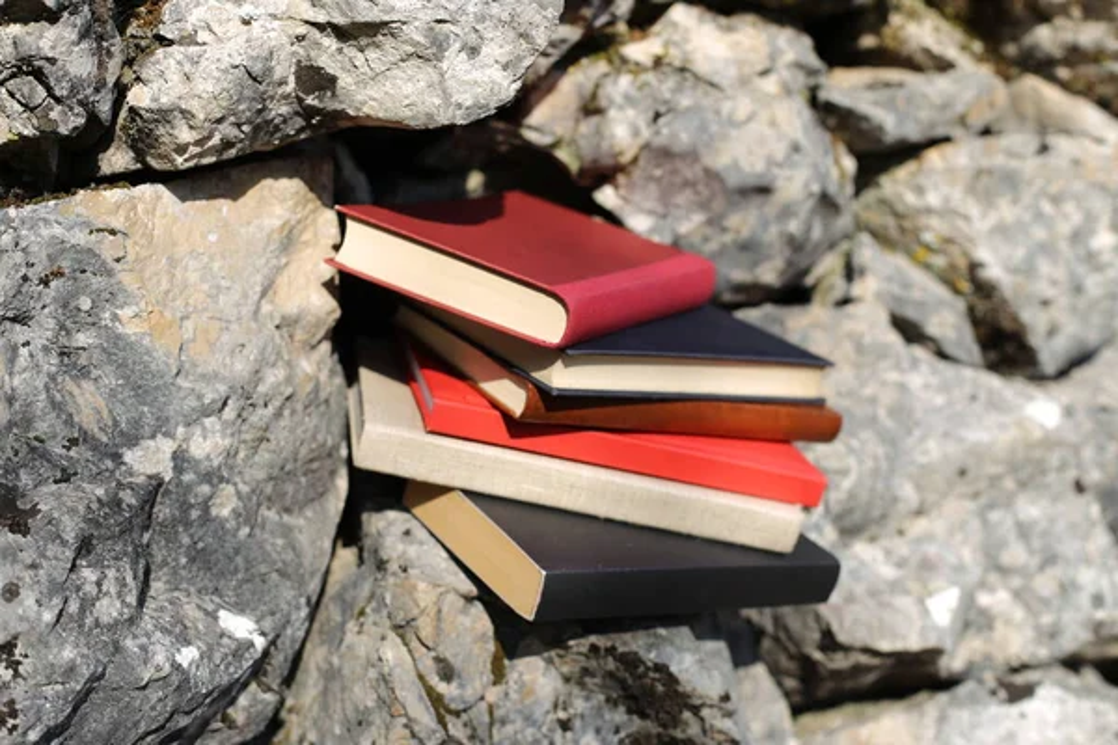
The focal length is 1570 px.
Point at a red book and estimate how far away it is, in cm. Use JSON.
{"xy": [617, 446], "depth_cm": 73.7}
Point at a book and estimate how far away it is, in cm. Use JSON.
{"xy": [545, 475], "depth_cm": 73.3}
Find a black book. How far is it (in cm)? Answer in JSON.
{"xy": [610, 561], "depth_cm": 70.6}
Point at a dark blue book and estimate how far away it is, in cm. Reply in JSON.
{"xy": [662, 362], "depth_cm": 73.3}
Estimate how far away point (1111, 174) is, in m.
1.011
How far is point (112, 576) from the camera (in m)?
0.629
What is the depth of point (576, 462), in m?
0.738
